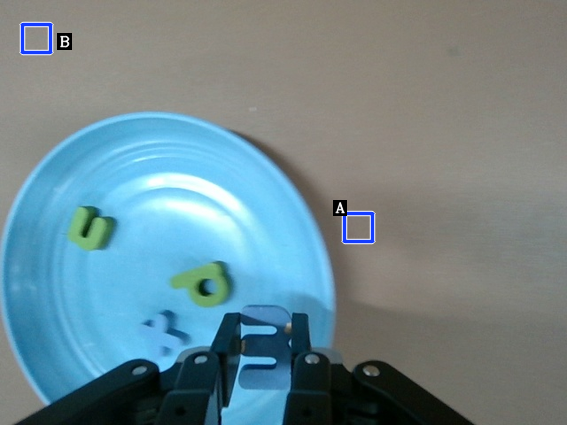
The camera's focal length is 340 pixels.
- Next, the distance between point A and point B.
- 23.6 cm
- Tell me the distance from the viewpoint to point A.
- 19.1 cm
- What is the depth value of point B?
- 21.9 cm
